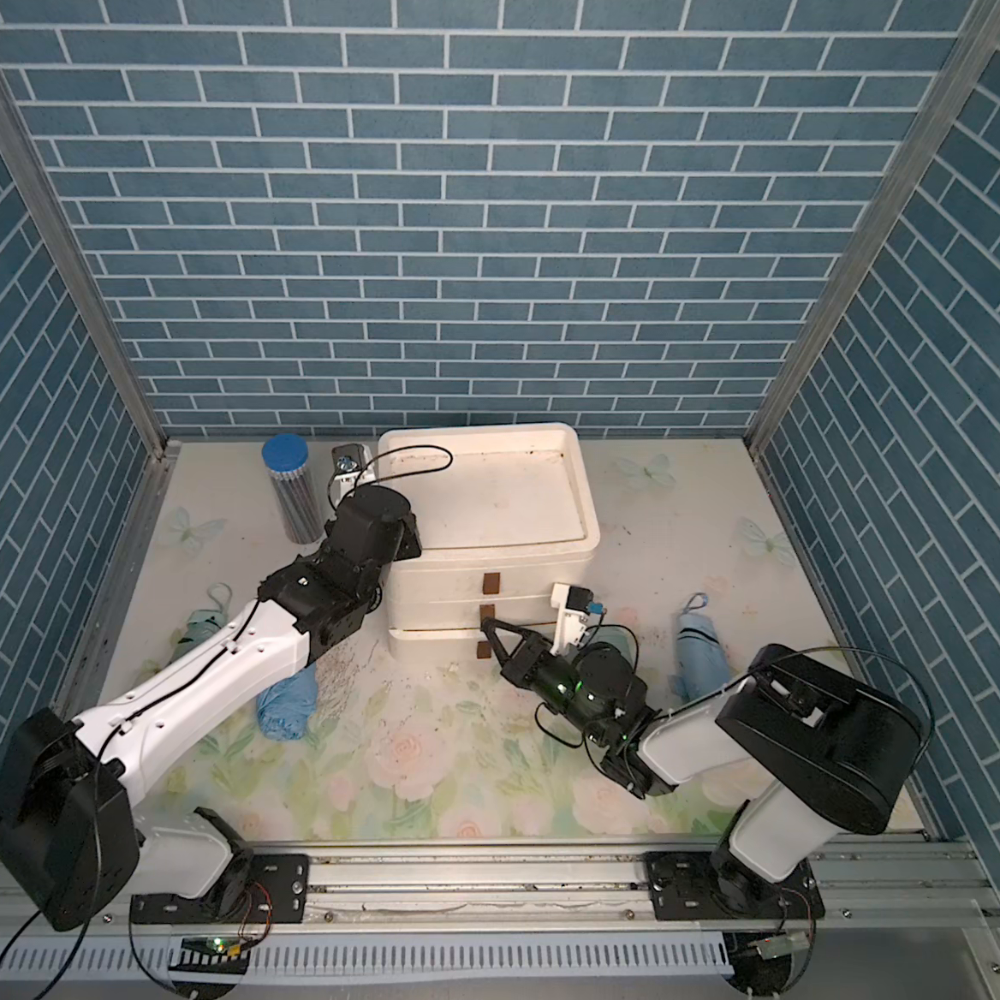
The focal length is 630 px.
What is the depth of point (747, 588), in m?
1.040
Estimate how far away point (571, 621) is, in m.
0.796
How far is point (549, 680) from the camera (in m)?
0.761
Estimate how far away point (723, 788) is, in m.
0.839
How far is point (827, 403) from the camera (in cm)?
107.0
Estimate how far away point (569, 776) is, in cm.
84.2
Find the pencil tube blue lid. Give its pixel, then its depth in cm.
(286, 455), 93.3 cm
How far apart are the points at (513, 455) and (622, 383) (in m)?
0.401
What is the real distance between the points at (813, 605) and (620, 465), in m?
0.397
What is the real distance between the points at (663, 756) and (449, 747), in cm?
31.6
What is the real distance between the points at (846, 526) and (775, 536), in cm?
11.2
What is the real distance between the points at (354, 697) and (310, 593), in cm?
39.6
